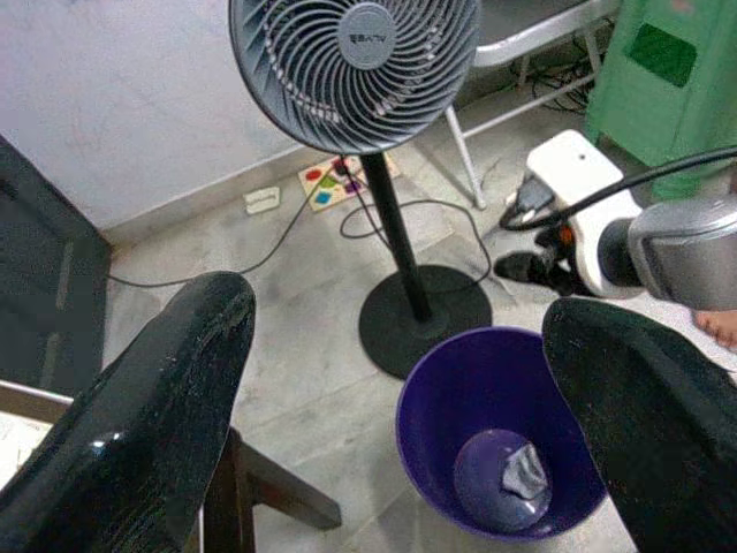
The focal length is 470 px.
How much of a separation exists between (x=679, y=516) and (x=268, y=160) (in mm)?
1403

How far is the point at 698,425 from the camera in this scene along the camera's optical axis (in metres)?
0.060

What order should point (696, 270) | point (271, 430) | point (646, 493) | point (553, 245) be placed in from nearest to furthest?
point (646, 493) < point (696, 270) < point (553, 245) < point (271, 430)

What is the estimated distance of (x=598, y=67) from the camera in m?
1.134

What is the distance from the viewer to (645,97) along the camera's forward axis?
0.980 meters

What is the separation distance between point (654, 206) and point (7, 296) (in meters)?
1.123

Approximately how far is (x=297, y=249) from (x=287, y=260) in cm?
4.2

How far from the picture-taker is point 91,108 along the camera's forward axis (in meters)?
1.142

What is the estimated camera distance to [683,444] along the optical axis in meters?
0.062

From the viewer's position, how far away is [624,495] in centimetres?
7.5

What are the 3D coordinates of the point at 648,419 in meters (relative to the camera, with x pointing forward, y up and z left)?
(0.069, -0.022, -0.041)

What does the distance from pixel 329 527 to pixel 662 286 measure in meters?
0.723

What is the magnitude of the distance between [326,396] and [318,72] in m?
0.654

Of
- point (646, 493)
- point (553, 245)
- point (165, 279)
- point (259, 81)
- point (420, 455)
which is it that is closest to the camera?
point (646, 493)

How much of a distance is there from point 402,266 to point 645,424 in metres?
0.789

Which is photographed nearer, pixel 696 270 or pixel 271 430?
pixel 696 270

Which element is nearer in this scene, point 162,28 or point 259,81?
point 259,81

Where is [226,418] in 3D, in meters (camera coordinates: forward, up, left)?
(0.089, -0.027, 0.028)

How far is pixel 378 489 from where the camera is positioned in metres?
0.837

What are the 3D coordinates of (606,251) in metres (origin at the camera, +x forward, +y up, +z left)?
(0.297, 0.015, -0.150)

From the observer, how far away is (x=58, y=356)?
100.2 cm

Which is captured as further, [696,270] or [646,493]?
[696,270]

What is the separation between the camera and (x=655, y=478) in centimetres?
6.8
